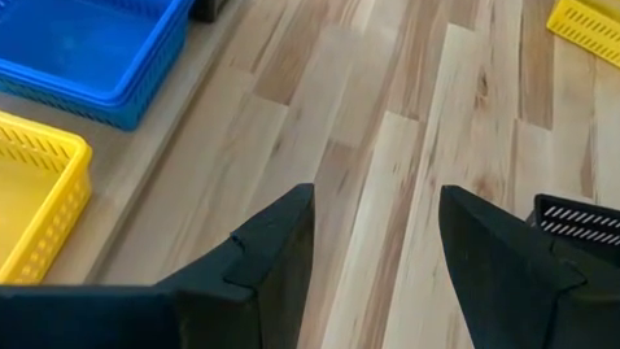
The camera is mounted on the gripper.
- How far left or right should I steer the arm to line up with the yellow basket @ (8, 162)?
a: 24 cm right b: 24 cm left
- b
- how to center the jaws on the blue basket @ (60, 11)? left or right, up or down, how much
a: 24 cm right / 3 cm down b: 24 cm left / 3 cm down c: 24 cm left / 3 cm up d: 24 cm right / 3 cm up
- c
- i need the depth for the blue basket @ (60, 11)
a: 16 cm b: 23 cm c: 11 cm d: 33 cm
- d
